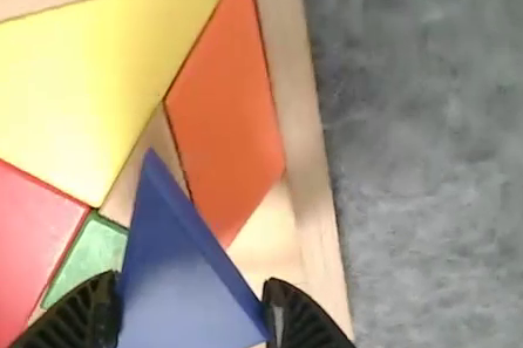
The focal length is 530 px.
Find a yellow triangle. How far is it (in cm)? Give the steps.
Position in the image: (56, 91)
Endpoints: (38, 13), (89, 204)
Apparent size = √((89 - 38)² + (204 - 13)²) = 198 px
Physical size ≈ 4.9 cm
Distance = focal length · physical size / apparent size = 530 · 4.9 / 198 = 13.1 cm
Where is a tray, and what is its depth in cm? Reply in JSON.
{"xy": [310, 162], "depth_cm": 13.9}
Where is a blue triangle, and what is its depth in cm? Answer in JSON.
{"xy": [174, 290], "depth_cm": 11.7}
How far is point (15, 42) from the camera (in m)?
0.127
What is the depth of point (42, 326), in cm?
10.3
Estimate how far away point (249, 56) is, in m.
0.127
